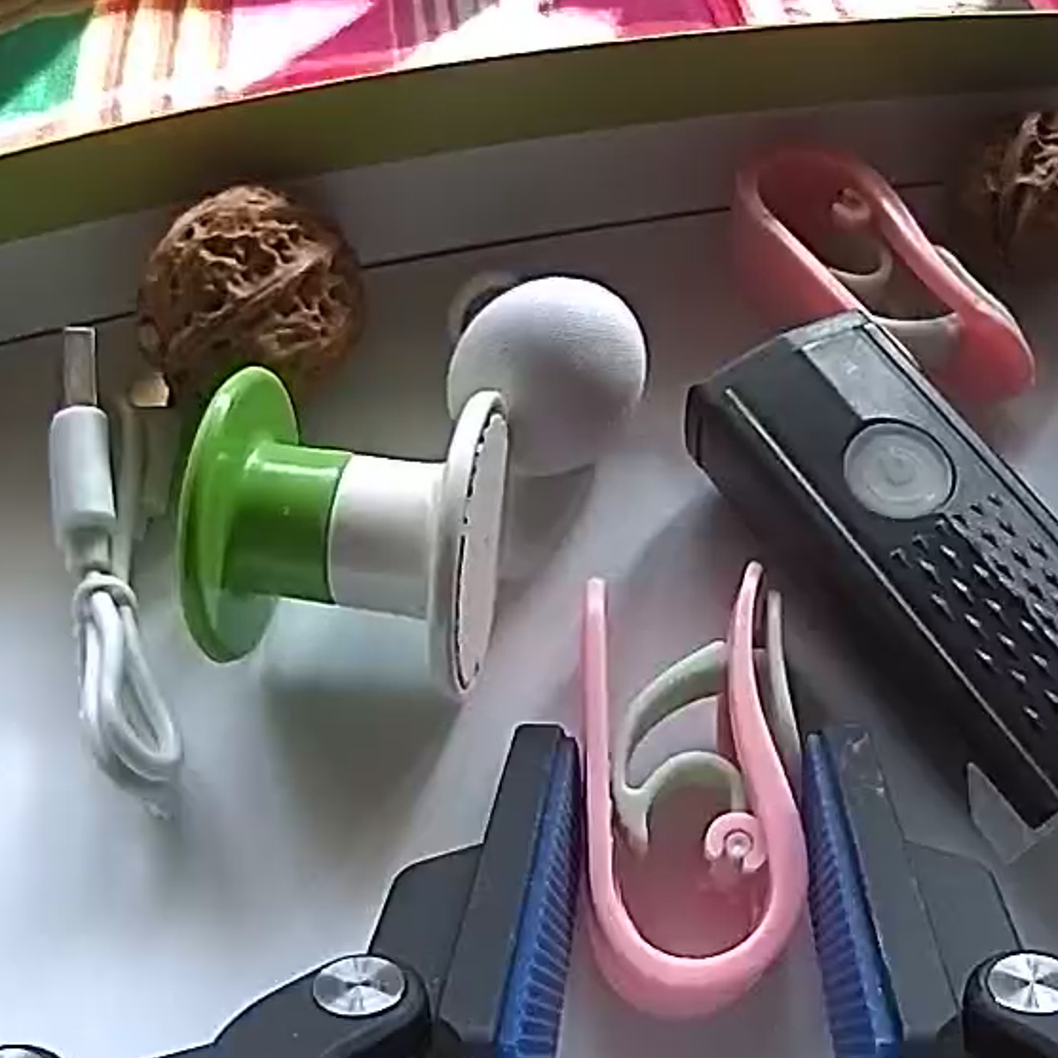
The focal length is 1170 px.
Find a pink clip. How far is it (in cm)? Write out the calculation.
Pixel: (975, 350)
Endpoints: (748, 164), (973, 404)
Span in the image = √((973 - 748)² + (404 - 164)²) = 329 px
Real span ≈ 4.7 cm
Depth = focal length × real span / span in the image = 1170 × 4.7 / 329 = 16.7 cm
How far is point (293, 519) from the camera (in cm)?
11.7
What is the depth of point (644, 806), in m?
0.115
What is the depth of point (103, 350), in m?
0.158
